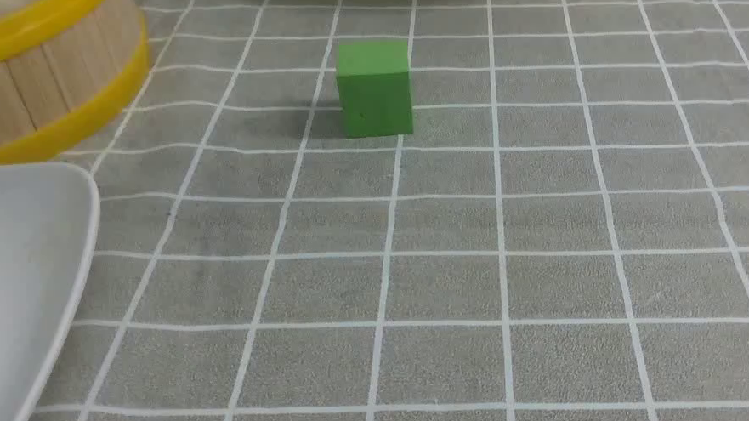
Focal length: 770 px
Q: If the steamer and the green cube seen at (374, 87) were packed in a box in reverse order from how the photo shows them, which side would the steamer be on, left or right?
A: right
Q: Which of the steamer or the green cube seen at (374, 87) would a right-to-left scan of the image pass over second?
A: the steamer
